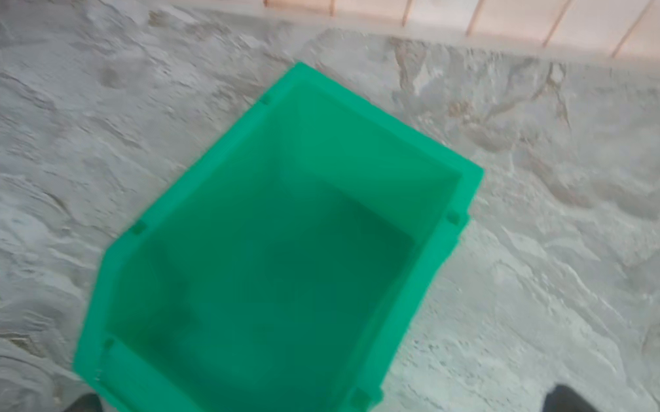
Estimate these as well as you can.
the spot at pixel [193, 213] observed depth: 9 inches
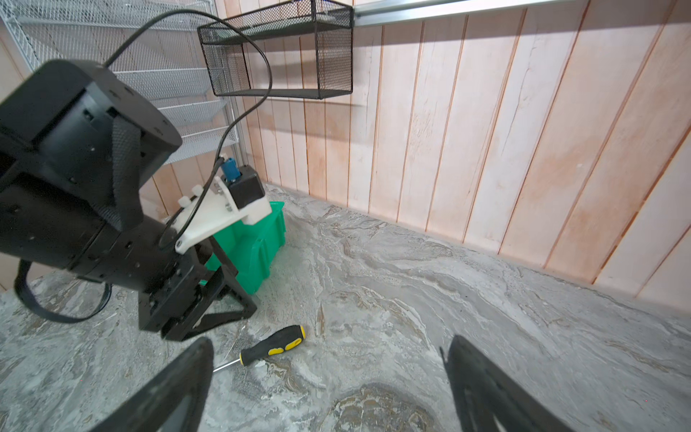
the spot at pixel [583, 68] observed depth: 13 inches
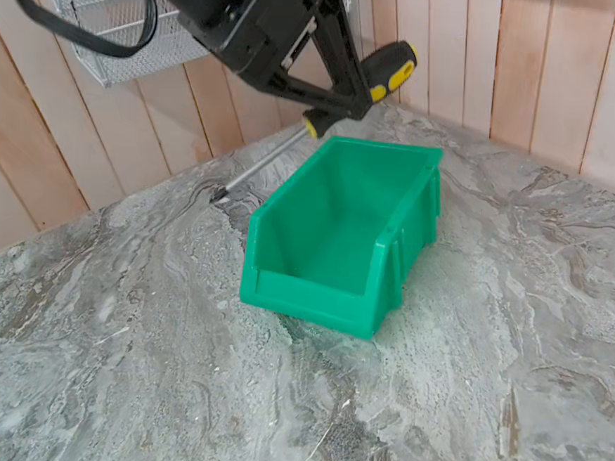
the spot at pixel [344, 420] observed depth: 13 inches
